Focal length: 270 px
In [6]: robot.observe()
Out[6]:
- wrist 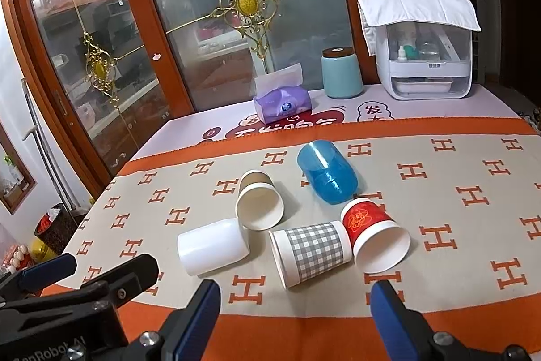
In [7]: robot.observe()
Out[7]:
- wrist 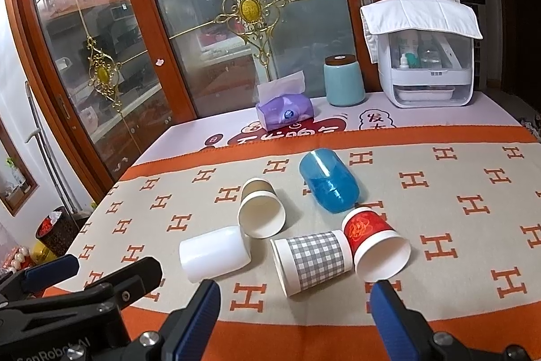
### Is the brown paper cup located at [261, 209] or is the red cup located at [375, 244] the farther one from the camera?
The brown paper cup

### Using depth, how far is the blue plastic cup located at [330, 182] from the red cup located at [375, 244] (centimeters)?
15.1 centimeters

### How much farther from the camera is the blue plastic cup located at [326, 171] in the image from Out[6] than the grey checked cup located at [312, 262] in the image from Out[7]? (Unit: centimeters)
10.7 centimeters

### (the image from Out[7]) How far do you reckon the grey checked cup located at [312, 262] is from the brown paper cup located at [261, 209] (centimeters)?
13.9 centimeters

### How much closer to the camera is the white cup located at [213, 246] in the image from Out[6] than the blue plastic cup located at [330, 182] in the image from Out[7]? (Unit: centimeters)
6.0 centimeters

